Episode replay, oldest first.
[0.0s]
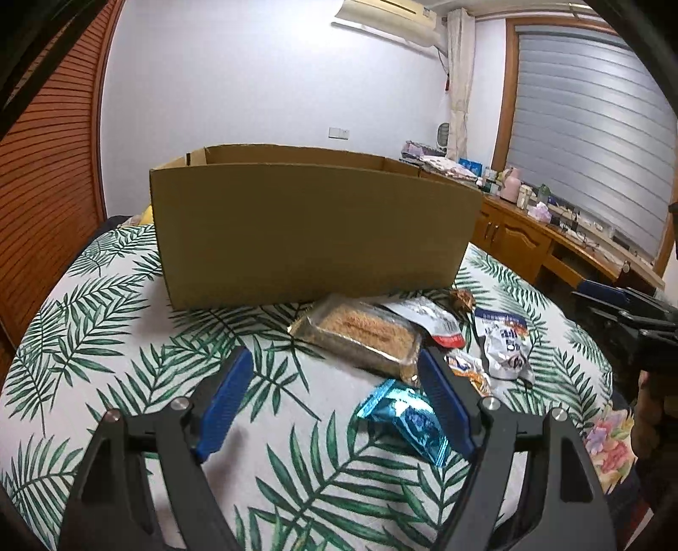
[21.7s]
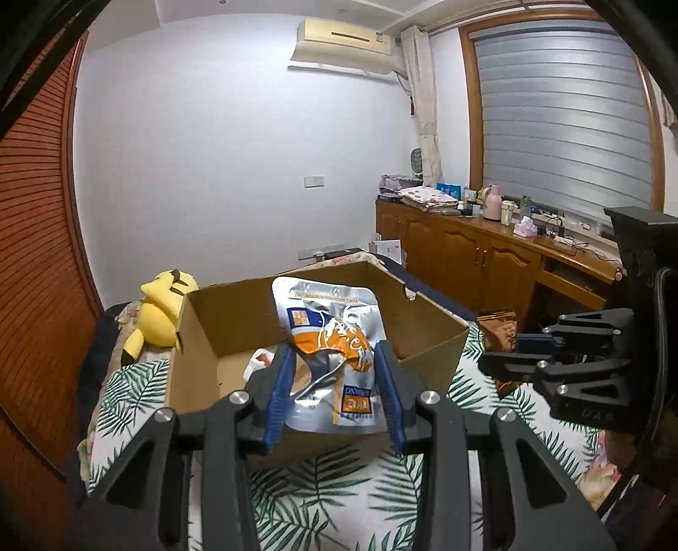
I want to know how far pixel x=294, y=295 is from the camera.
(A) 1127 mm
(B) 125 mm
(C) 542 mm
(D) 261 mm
B
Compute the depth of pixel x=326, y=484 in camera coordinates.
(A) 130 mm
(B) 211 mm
B
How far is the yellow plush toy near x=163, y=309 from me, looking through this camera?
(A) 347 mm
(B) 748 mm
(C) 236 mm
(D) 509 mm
B
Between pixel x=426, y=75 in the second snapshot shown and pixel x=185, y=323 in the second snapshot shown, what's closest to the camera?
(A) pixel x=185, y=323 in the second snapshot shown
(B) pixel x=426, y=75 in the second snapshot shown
A
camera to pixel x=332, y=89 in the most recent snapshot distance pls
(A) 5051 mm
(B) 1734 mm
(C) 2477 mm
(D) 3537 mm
B
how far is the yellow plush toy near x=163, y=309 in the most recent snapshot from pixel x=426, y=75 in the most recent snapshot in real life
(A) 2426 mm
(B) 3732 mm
A
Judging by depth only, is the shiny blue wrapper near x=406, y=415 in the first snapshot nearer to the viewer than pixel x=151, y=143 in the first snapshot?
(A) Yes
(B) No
A
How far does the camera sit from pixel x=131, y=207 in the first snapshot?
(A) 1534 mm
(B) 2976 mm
A
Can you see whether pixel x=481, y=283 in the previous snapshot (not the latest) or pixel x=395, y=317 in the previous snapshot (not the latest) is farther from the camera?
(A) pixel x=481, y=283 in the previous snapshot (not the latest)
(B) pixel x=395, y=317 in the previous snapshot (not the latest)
A
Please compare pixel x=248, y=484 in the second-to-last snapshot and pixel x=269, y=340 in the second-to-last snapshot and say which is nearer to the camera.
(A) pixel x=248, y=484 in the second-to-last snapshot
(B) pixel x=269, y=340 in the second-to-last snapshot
A
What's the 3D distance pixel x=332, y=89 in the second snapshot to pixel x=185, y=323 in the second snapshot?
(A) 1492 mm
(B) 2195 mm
B
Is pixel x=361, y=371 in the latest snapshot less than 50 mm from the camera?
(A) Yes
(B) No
B
